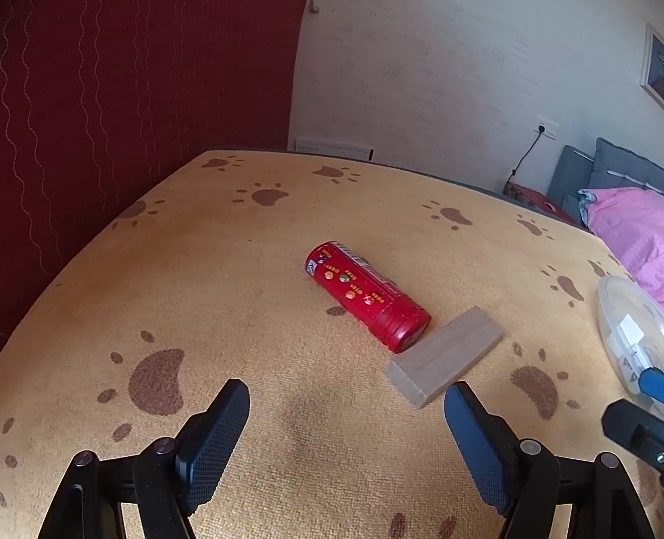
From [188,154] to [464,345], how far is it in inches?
19.01

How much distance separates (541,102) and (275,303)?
1.833 m

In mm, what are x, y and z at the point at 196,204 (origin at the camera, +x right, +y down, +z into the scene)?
(-145, -72, 303)

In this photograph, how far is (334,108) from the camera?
1.421 metres

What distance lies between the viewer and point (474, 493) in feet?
0.363

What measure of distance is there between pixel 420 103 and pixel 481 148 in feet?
1.345

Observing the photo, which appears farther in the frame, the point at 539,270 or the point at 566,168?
the point at 566,168

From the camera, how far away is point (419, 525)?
3.89 inches

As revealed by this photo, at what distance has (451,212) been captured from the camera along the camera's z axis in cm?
35.8

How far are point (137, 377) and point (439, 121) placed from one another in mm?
1647

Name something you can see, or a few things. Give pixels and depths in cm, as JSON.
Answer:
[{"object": "wooden block", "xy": [447, 356], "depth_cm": 16.5}, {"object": "red can", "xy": [367, 295], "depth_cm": 18.1}, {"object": "paw-print cloth", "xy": [245, 272], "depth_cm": 22.2}]

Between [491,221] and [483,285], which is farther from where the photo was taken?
[491,221]

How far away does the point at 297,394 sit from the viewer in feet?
0.495

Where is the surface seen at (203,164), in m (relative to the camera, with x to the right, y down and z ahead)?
(-0.187, -0.157, 0.404)

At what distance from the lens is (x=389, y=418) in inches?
5.71

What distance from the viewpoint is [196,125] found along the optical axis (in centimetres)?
45.2

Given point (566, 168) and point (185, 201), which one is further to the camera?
point (566, 168)

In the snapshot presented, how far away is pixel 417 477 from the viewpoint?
119 millimetres
